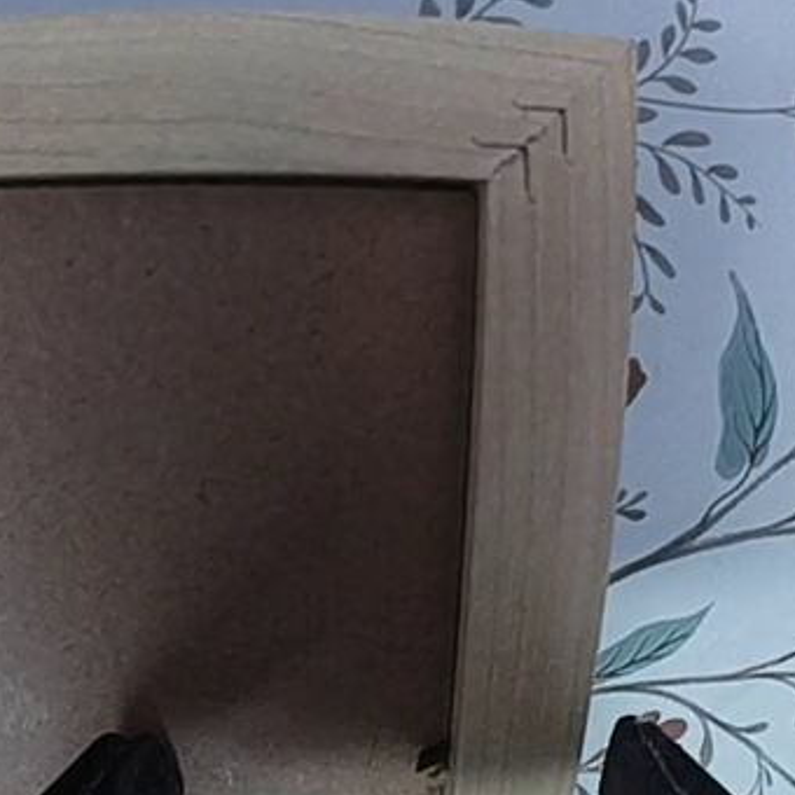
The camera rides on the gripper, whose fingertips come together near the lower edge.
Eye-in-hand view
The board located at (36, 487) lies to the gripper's left.
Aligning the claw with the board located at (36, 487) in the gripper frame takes 4.1 cm to the left and 3.6 cm up.
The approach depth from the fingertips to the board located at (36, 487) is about 1.2 cm.
